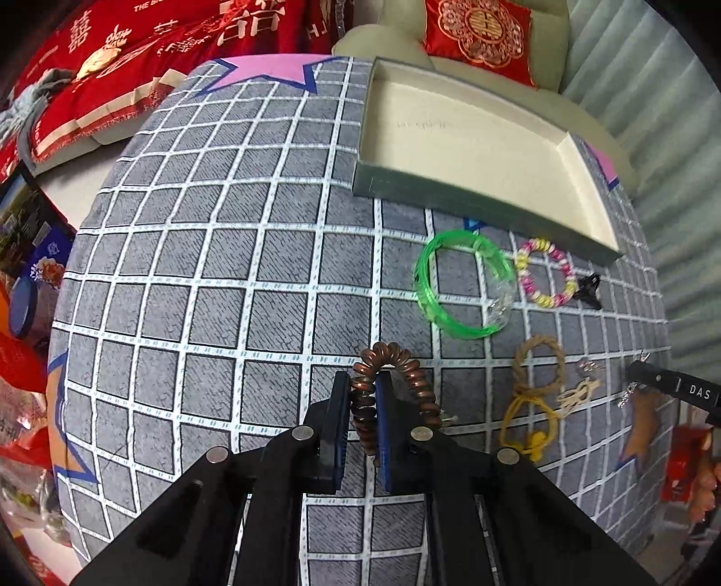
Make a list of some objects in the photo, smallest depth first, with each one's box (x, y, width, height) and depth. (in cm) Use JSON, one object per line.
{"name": "green plastic bracelet", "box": [414, 230, 101, 109], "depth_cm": 19.0}
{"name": "colorful bead bracelet", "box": [515, 238, 63, 70], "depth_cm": 20.5}
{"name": "black hair claw clip", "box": [573, 273, 29, 37], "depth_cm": 20.7}
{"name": "shallow open box", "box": [353, 59, 268, 205], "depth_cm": 22.4}

